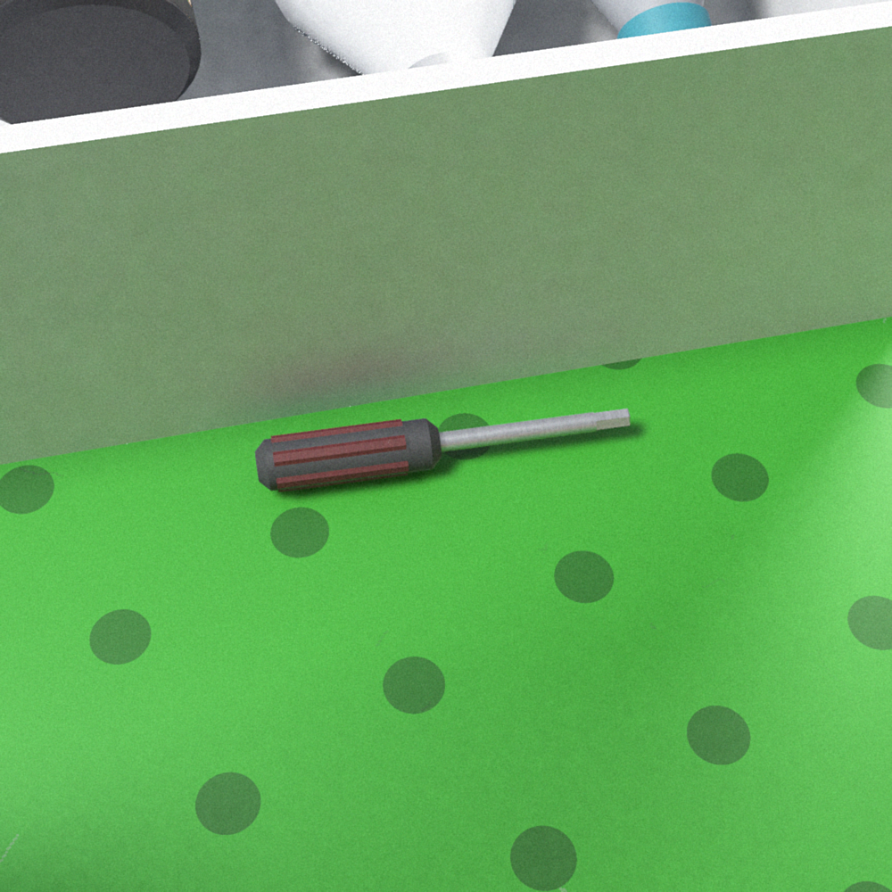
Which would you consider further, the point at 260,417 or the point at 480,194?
the point at 260,417

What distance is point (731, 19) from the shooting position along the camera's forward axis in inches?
21.34

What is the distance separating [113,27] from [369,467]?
0.453 feet

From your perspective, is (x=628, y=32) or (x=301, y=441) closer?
(x=301, y=441)

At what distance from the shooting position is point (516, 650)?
0.409 meters

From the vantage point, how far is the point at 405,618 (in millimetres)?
414

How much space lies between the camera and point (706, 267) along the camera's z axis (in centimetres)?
43.3

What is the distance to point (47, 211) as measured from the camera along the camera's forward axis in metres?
0.362

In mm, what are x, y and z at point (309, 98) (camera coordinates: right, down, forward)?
(-31, -80, 354)

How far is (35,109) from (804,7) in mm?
244

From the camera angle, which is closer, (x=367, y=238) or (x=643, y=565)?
(x=367, y=238)

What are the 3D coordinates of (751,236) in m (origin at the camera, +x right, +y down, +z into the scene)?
(0.085, -0.058, 0.425)

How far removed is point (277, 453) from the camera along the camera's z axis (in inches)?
16.73

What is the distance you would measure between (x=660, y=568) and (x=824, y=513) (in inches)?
2.00

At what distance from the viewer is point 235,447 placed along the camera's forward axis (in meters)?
0.445

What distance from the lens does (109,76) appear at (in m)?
0.433

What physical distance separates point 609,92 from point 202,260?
10.9 cm
